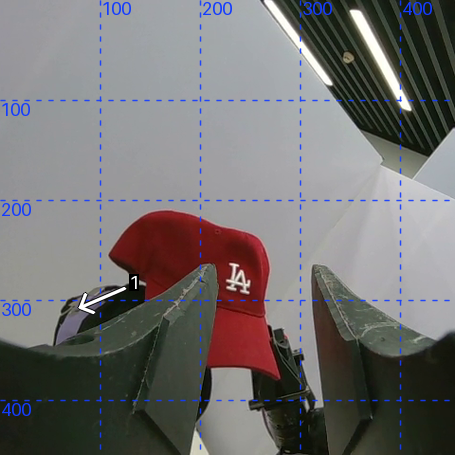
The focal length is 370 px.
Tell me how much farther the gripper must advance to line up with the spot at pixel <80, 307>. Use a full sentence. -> Projected onto the approach axis, the distance from the fingertips to the spot at pixel <80, 307> comes to 138 millimeters.
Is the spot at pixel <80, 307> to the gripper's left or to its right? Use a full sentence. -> Horizontally, the spot at pixel <80, 307> is offset from the gripper to the left.
